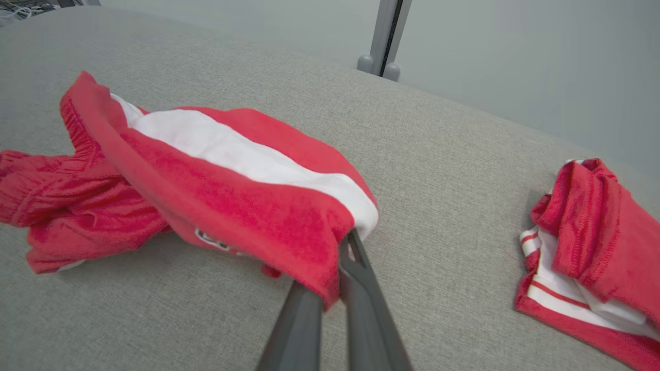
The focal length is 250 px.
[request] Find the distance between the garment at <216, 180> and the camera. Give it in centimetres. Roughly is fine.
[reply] 12 centimetres
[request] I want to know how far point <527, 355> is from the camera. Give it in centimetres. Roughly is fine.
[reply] 16 centimetres
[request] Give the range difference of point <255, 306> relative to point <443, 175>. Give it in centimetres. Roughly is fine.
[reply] -7 centimetres
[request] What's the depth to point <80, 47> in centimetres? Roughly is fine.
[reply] 32 centimetres
